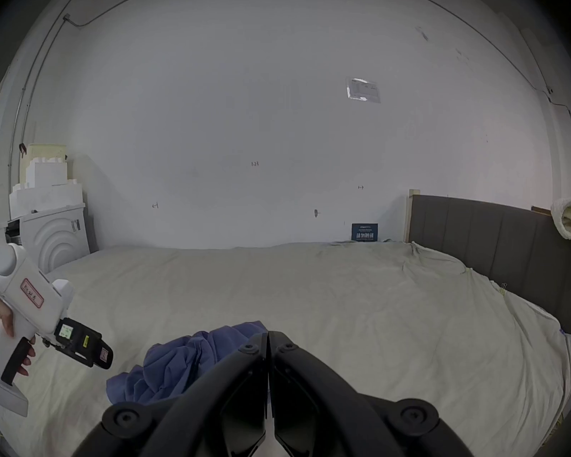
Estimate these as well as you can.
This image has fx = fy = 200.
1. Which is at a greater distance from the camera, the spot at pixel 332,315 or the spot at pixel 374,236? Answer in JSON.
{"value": "spot at pixel 374,236"}
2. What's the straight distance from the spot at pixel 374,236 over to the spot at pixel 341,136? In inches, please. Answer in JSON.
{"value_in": 24.9}
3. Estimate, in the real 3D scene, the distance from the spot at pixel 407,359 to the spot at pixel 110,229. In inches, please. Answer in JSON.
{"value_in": 67.1}
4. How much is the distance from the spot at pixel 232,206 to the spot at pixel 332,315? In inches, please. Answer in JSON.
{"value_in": 33.6}
